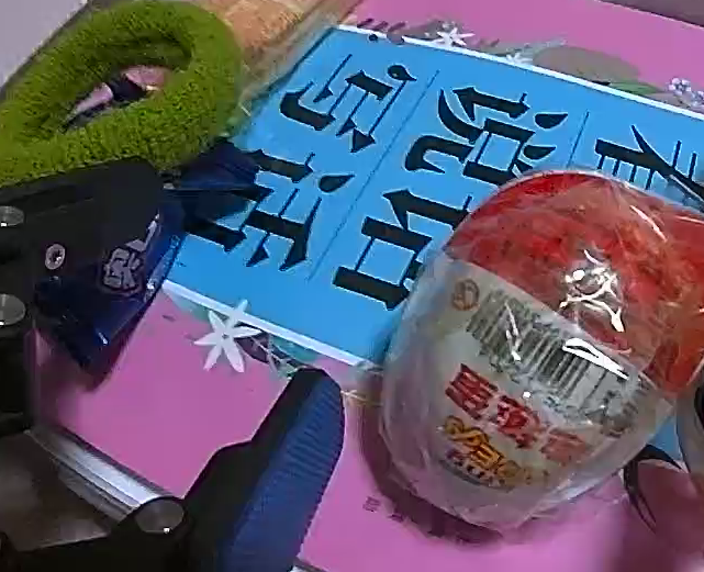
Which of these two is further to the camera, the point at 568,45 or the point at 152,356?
the point at 568,45

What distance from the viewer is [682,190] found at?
0.564 feet

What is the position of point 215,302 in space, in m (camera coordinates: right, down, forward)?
(-0.036, 0.005, 0.175)

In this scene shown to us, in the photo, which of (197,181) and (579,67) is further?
(579,67)

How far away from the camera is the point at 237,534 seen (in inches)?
3.25

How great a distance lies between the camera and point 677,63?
0.199 m

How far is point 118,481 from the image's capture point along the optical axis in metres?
0.154

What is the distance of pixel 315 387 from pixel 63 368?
95 millimetres

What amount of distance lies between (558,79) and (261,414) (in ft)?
0.448

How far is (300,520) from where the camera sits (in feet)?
0.334

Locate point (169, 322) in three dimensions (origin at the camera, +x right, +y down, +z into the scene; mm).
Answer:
(-49, 10, 175)

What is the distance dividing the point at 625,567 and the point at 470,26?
0.179 meters

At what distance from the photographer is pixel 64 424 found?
0.165 metres

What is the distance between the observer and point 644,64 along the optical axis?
0.200m

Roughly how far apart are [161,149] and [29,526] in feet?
0.331

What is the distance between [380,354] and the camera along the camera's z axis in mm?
160

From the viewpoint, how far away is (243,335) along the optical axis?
16.9 cm

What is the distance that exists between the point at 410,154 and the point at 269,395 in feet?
0.264

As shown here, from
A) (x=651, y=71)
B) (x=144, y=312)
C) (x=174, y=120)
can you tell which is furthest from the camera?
(x=651, y=71)

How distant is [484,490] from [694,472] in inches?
2.00

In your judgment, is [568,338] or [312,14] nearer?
[568,338]

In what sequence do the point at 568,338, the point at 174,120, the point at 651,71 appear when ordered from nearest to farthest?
the point at 568,338, the point at 174,120, the point at 651,71

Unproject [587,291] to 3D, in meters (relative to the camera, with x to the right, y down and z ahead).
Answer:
(0.038, 0.001, 0.105)
